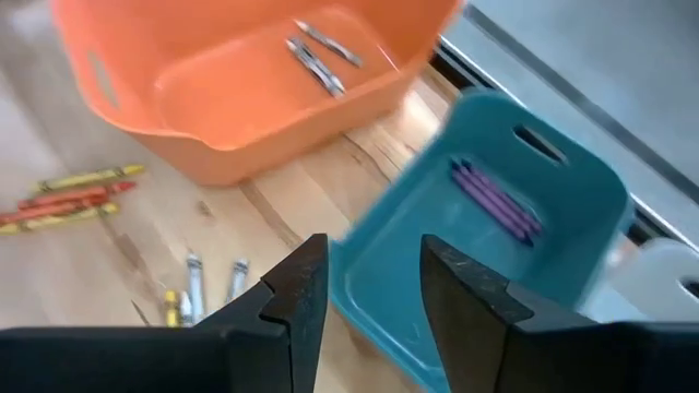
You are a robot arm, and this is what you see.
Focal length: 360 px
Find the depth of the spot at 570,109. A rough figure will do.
1.44 m
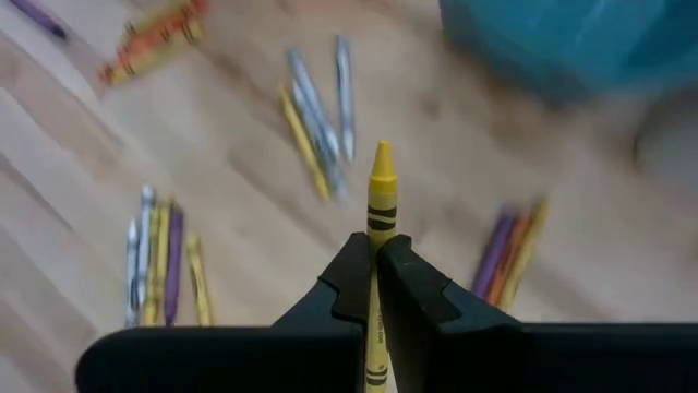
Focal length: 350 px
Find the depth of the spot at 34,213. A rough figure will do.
0.31 m
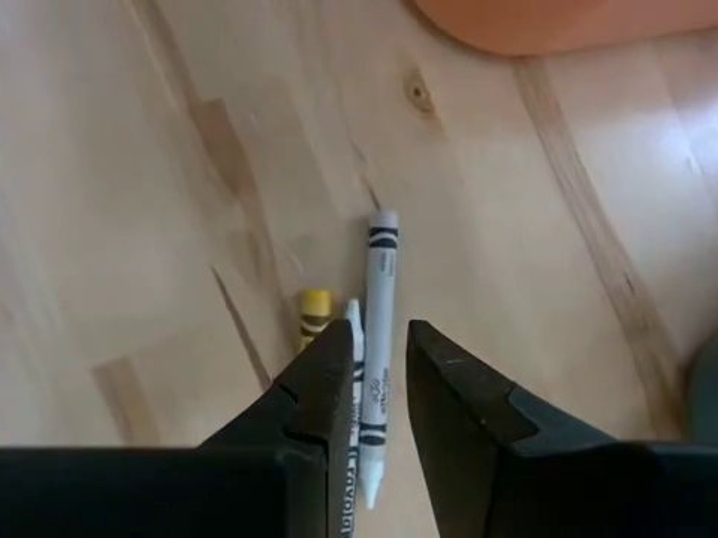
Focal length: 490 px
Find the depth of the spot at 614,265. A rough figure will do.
0.17 m
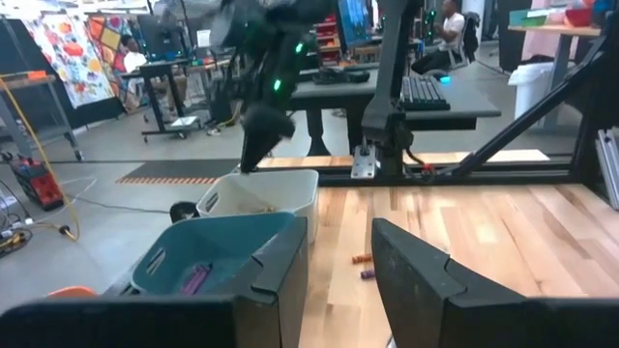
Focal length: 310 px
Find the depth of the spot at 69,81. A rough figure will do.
4.60 m
